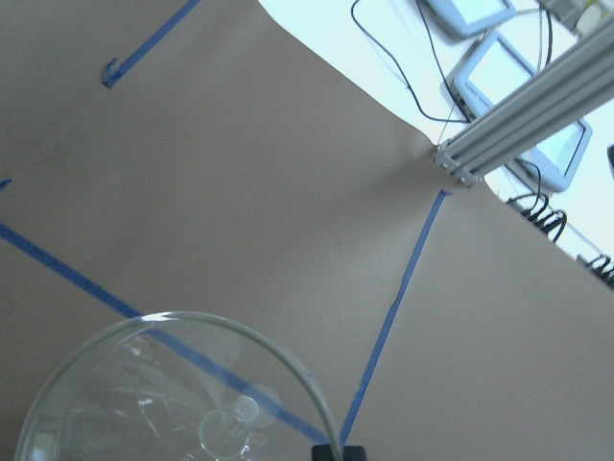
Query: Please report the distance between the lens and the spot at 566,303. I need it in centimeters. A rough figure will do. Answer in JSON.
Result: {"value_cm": 62}
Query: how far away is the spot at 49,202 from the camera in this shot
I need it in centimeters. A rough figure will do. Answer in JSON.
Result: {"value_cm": 41}
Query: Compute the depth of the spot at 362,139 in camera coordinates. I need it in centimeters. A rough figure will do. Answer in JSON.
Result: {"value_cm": 58}
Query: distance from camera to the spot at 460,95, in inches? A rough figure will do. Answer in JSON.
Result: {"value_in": 32}
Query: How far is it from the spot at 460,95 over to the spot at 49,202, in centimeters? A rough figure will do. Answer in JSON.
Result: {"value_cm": 69}
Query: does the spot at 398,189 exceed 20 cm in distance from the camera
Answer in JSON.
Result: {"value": true}
